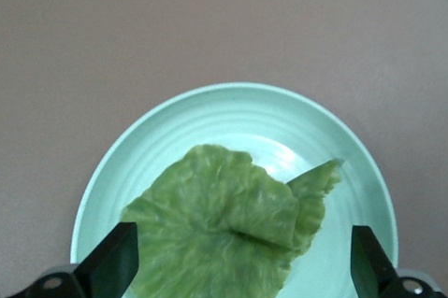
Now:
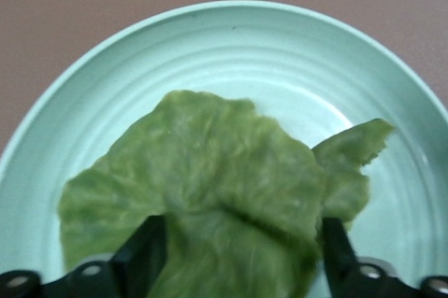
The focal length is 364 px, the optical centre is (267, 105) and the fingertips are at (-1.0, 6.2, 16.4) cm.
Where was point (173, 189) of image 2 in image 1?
[196, 215]
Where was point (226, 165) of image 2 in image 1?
[232, 200]
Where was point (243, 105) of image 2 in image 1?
[243, 157]
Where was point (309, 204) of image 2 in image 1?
[288, 224]
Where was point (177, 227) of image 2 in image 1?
[198, 241]
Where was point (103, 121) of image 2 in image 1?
[141, 165]
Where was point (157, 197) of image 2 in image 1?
[185, 220]
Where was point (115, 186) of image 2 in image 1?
[156, 210]
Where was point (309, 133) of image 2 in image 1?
[283, 172]
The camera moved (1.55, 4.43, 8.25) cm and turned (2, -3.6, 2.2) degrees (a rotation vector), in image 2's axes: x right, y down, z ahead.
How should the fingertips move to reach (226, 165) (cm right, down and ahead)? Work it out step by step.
Same point in image 1: (232, 200)
Lens distortion: small
Corrected for the turn = (232, 200) rotated by (-2, 3.6, -2.2) degrees = (259, 214)
Shift in y = 214 - 165 = 49 px
Pixels from centre = 214 - 105 = 109 px
Depth = (focal length * move down - pixels from centre * move ahead) / shift = (364 * 4.43 - 109 * 8.25) / 49 = (1612.52 - 899.25) / 49 = 713.27 / 49 = 14.6 cm
Right of the camera = (x - centre x) * depth / focal length = (226 - 267) * 14.6 / 364 = -1.6 cm
Down from the camera = (y - centre y) * depth / focal length = (165 - 105) * 14.6 / 364 = 2.4 cm
From the fingertips = (right, down, depth) - fingertips = (-1.6, 2.4, 14.6) - (-1.0, 6.2, 16.4) = (-0.6, -3.8, -1.8) cm
Between the fingers? no
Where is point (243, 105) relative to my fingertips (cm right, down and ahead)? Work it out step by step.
Same point in image 1: (243, 157)
Lens distortion: small
Corrected for the turn = (243, 157) rotated by (-2, 3.6, -2.2) degrees = (268, 170)
Shift in y = 170 - 105 = 65 px
Pixels from centre = 170 - 105 = 65 px
Depth = (focal length * move down - pixels from centre * move ahead) / shift = (364 * 4.43 - 65 * 8.25) / 65 = (1612.52 - 536.25) / 65 = 1076.27 / 65 = 16.6 cm
Right of the camera = (x - centre x) * depth / focal length = (243 - 267) * 16.6 / 364 = -1.1 cm
Down from the camera = (y - centre y) * depth / focal length = (105 - 105) * 16.6 / 364 = 0.0 cm
From the fingertips = (right, down, depth) - fingertips = (-1.1, 0.0, 16.6) - (-1.0, 6.2, 16.4) = (-0.1, -6.2, 0.2) cm
Between the fingers? no
